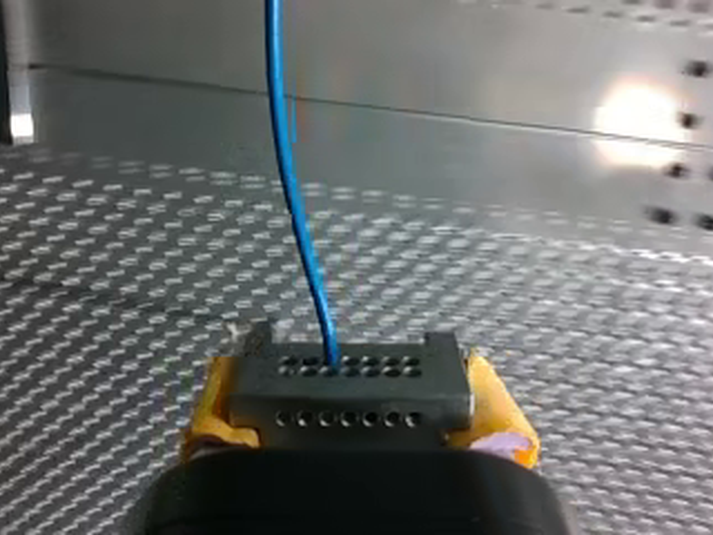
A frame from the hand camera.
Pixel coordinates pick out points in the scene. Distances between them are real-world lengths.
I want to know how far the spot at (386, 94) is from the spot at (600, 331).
roughly 21.6 cm
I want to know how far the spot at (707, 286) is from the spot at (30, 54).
roughly 46.1 cm
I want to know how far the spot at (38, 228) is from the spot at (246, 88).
roughly 17.3 cm
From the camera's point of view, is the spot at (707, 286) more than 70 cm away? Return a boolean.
false
